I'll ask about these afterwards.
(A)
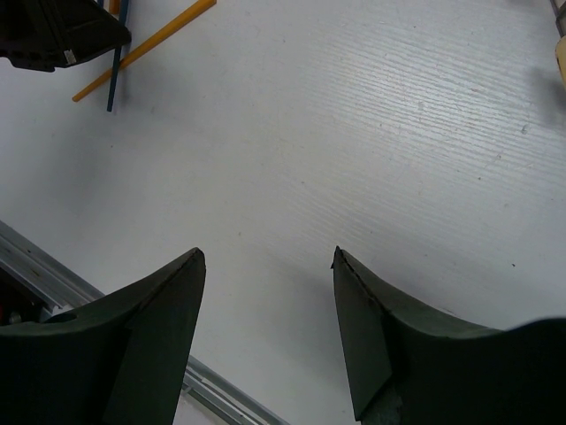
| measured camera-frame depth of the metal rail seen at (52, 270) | 40.1 centimeters |
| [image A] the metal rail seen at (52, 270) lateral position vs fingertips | 26.4 centimeters left |
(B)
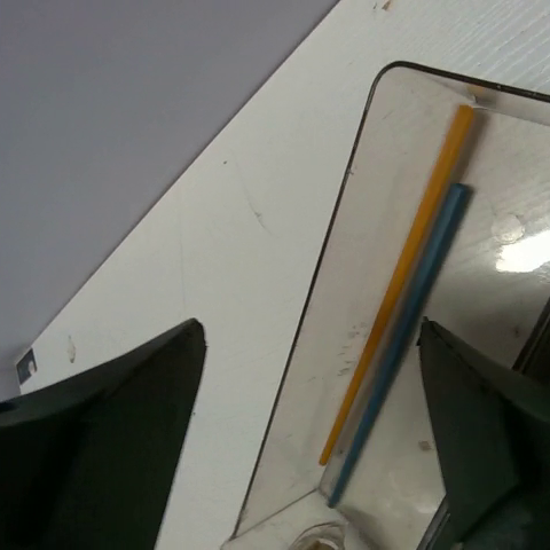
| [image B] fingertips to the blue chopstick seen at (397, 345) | 7.8 centimeters |
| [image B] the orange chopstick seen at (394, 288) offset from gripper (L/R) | 3.6 centimeters right |
